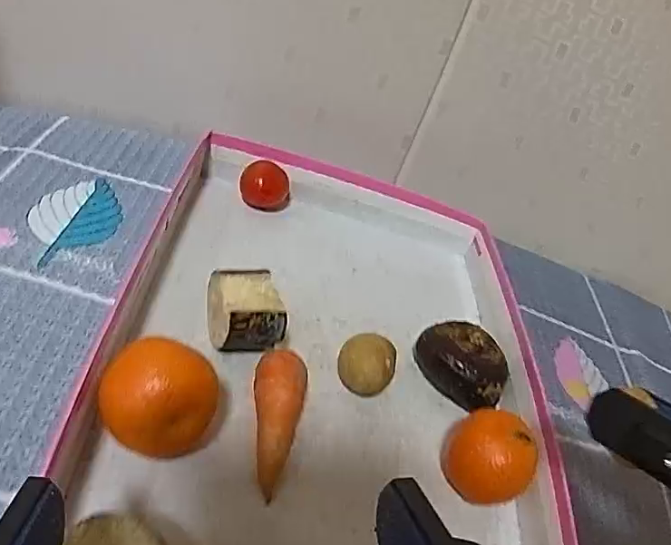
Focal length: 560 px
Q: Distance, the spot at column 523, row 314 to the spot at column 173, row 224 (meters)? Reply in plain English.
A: Measured in 3D, the distance from the spot at column 523, row 314 to the spot at column 173, row 224 is 0.223 m.
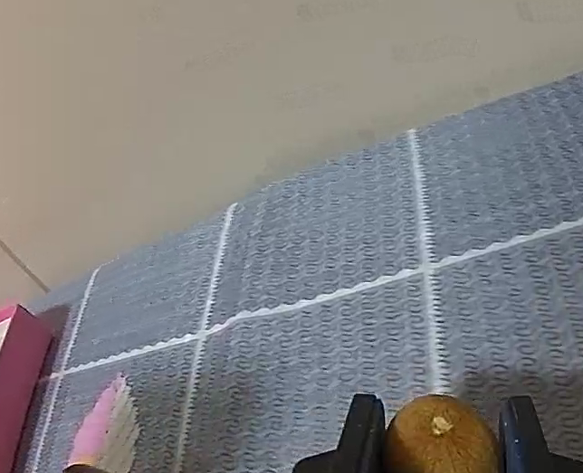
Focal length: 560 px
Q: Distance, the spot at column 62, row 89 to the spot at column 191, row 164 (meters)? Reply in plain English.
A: Measured in 3D, the distance from the spot at column 62, row 89 to the spot at column 191, row 164 is 0.084 m.
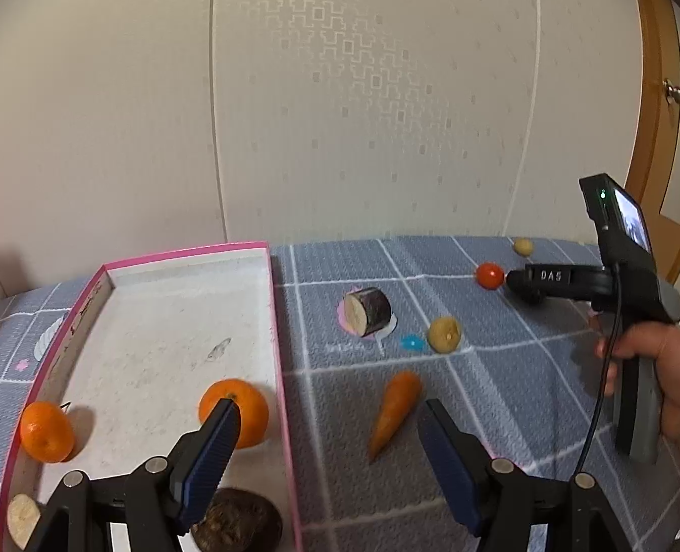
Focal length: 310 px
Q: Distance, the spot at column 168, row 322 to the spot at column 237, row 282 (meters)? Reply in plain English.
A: Measured in 3D, the distance from the spot at column 168, row 322 to the spot at column 237, row 282 is 0.076 m.
